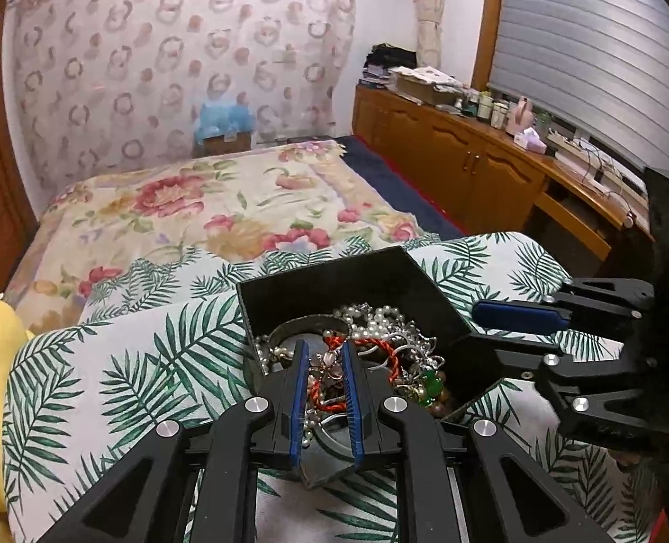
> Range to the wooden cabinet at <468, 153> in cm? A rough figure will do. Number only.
128
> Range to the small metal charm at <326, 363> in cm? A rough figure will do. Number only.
18
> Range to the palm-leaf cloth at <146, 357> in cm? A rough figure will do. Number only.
19
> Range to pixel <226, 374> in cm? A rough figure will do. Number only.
19
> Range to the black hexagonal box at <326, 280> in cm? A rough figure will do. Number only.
21
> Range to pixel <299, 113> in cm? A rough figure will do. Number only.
183
